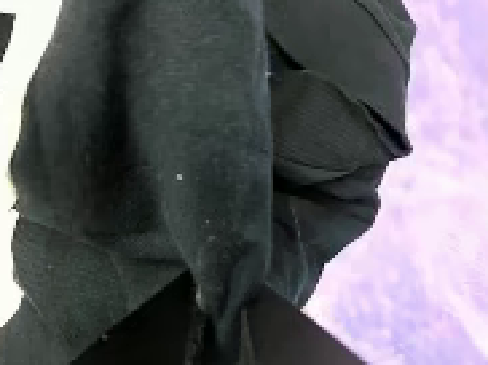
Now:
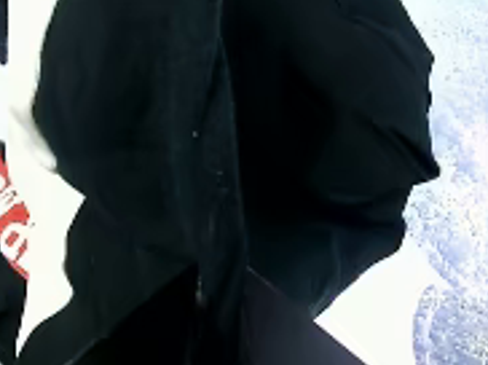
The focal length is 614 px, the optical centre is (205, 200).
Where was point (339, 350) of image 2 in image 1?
on the gripper
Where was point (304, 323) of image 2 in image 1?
on the gripper
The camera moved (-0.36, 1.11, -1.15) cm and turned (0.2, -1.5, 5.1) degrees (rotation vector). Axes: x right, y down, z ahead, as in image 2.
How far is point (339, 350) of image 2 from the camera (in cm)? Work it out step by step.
Match in image 1: it moves with the camera, so can't triangulate
Estimated depth ≈ 13.6 cm
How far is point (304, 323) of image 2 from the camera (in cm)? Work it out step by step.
Match in image 1: it moves with the camera, so can't triangulate
Estimated depth ≈ 15.0 cm
